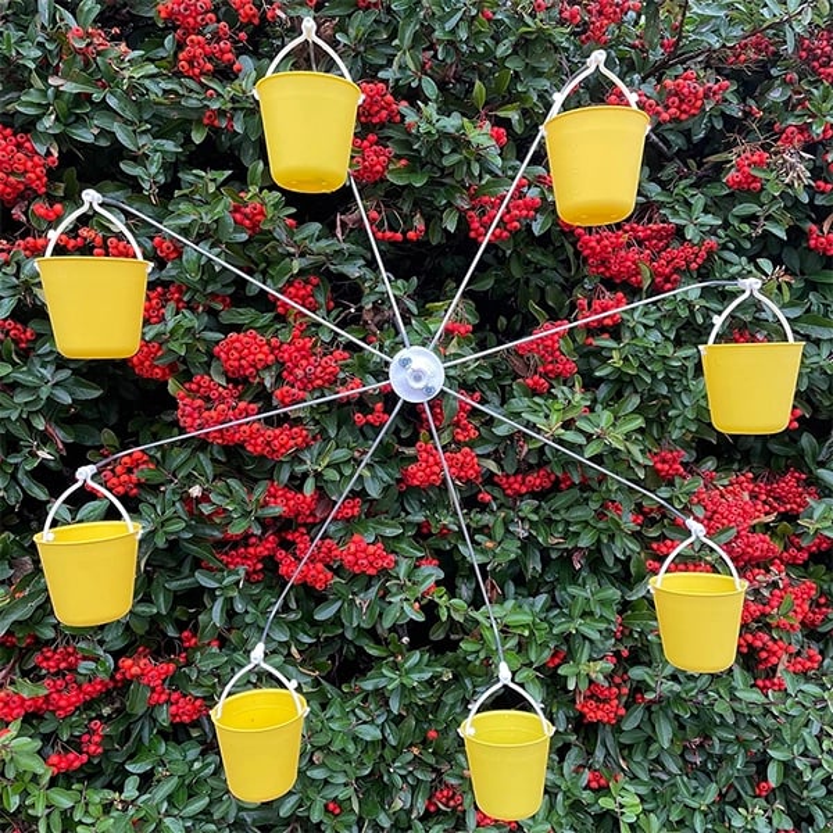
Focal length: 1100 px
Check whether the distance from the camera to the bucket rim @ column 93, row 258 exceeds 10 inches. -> Yes
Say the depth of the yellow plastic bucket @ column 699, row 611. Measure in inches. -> 30 inches
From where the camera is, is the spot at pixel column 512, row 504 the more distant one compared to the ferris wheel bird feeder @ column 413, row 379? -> Yes
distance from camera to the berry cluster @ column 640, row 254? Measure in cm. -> 93 centimeters
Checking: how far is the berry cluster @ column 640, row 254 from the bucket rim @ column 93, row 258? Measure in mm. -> 459 millimeters
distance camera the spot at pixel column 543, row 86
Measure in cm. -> 92 centimeters
